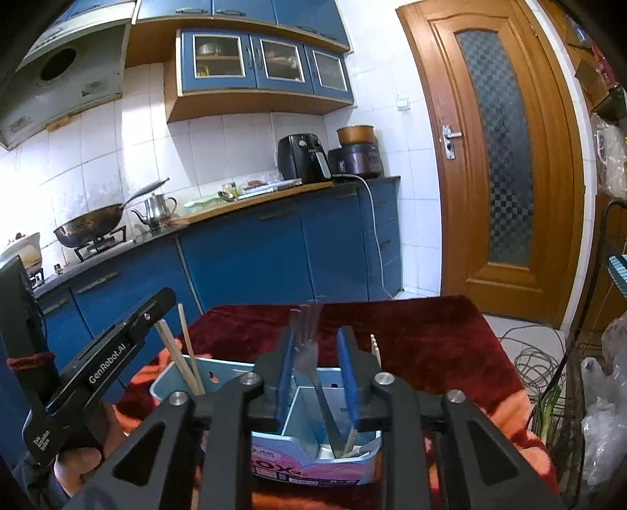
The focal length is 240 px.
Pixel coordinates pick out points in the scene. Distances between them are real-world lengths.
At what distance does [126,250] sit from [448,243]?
4.639 feet

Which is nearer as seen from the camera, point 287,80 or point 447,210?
point 287,80

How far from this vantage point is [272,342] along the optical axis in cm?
37.8

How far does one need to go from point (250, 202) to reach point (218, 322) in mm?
416

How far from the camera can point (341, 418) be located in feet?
0.61

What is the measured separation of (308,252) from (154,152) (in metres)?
0.91

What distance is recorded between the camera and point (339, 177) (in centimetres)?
119.7

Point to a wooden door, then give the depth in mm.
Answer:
(498,157), 807 mm

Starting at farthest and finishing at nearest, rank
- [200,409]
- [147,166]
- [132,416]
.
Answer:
[147,166] → [132,416] → [200,409]

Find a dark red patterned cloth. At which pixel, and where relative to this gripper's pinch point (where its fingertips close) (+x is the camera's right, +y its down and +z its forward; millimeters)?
[423, 337], offset (161, 60, 193)

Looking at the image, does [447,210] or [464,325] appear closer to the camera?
[464,325]

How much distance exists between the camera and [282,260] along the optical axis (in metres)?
0.90

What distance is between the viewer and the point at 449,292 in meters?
1.27

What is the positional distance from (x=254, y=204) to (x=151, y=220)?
0.53m

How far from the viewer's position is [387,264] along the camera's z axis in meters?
1.43

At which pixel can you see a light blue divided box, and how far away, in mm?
[172, 374], 190 mm

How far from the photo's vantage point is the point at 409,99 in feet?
3.41

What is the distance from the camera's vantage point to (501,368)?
220mm

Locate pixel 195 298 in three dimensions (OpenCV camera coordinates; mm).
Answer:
(-376, 83, 693)

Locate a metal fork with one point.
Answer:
(325, 404)

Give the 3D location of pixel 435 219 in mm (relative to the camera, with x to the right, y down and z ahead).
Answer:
(715, -310, 1263)
